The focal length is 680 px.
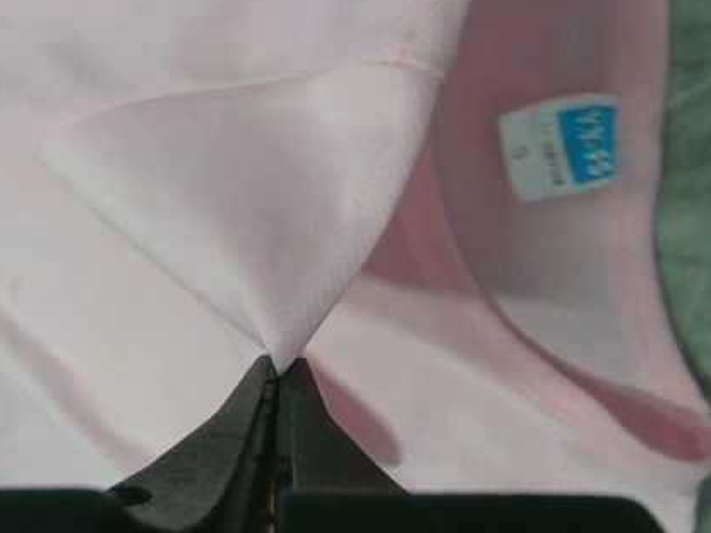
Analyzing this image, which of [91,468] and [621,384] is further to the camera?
[91,468]

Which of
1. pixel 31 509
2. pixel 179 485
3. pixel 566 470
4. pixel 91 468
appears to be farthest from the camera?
pixel 91 468

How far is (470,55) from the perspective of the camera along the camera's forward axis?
189 mm

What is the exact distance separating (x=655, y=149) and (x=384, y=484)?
5.34 inches

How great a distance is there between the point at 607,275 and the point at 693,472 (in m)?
0.067

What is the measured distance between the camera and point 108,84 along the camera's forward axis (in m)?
0.234

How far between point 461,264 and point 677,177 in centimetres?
6.5

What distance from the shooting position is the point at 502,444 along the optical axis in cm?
23.3

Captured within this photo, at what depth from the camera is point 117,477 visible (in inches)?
13.72

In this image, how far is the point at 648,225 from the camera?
0.186m

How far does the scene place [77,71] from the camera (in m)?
0.237

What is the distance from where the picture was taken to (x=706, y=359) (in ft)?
0.632

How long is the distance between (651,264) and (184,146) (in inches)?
5.72

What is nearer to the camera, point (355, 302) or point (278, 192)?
point (278, 192)

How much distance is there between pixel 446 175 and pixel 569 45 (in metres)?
0.049

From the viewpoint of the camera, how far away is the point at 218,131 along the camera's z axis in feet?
0.701

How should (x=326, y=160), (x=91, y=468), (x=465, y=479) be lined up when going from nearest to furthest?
(x=326, y=160) < (x=465, y=479) < (x=91, y=468)

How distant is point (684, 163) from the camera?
17.6cm

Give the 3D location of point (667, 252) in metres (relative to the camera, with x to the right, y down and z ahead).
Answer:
(0.083, -0.004, 0.186)

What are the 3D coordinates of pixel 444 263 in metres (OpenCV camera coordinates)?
(0.028, -0.001, 0.216)

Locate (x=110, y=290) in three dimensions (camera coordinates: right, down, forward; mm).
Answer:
(-108, 11, 290)

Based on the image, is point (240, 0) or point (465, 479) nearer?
point (240, 0)

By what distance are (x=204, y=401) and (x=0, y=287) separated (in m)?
0.128
